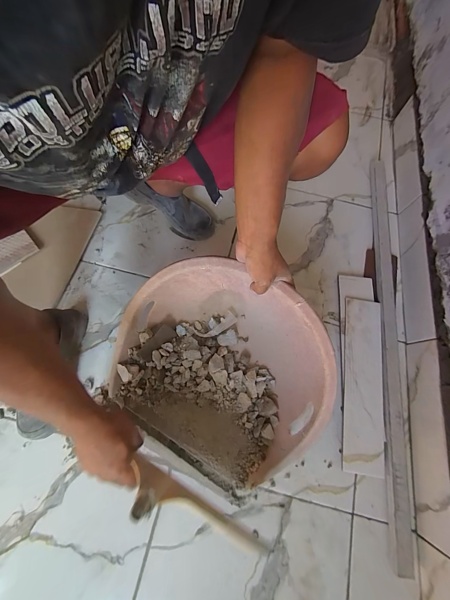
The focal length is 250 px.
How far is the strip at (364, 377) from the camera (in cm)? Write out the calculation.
Edges: (364, 300), (364, 475)
Real size ≈ 41.5 cm
Apparent size = 475 - 300 = 175 px
Depth = focal length × real size / apparent size = 250 × 41.5 / 175 = 59.3 cm
